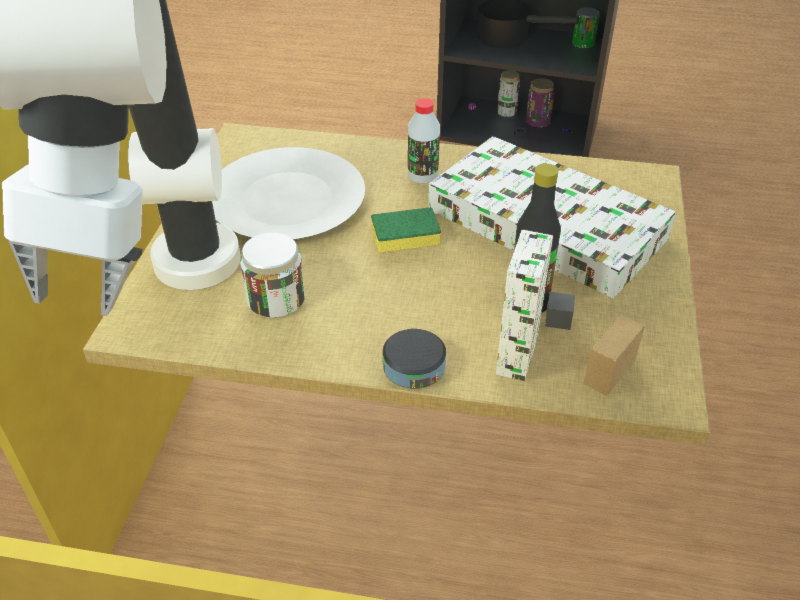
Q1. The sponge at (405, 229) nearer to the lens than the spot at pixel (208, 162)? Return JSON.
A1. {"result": false}

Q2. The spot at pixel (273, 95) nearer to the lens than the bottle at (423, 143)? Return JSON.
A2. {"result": false}

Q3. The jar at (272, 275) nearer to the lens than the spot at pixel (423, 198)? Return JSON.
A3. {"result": true}

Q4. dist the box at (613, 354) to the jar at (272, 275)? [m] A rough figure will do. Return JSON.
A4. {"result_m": 0.5}

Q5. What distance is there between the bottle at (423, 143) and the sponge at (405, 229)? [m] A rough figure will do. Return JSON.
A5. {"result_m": 0.2}

